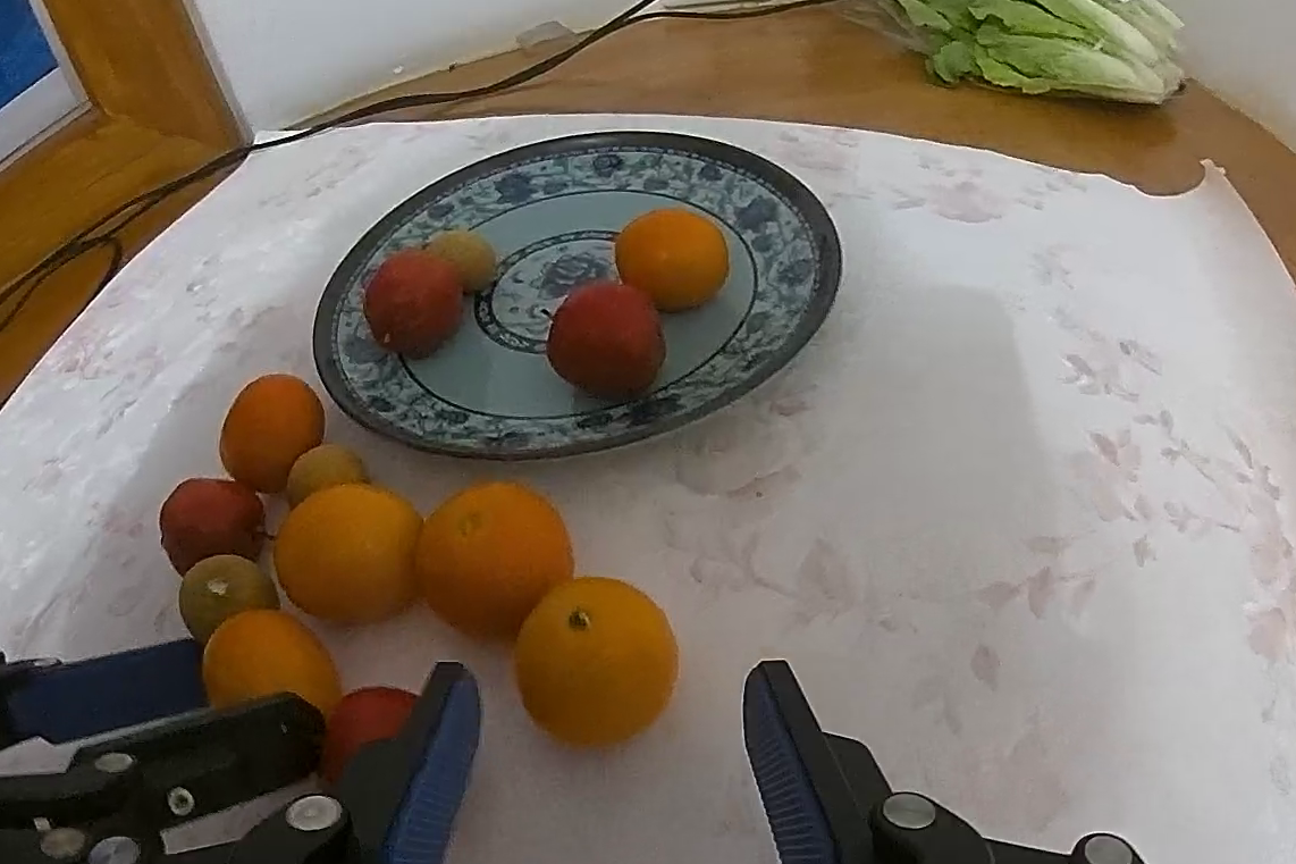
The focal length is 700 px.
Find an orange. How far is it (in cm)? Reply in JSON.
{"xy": [597, 651], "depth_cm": 12.3}
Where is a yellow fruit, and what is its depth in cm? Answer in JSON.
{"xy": [344, 553], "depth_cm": 15.3}
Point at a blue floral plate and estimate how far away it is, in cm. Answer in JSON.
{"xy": [553, 206], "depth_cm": 26.2}
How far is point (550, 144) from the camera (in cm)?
26.8
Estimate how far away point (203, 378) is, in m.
0.243
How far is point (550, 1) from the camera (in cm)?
41.7
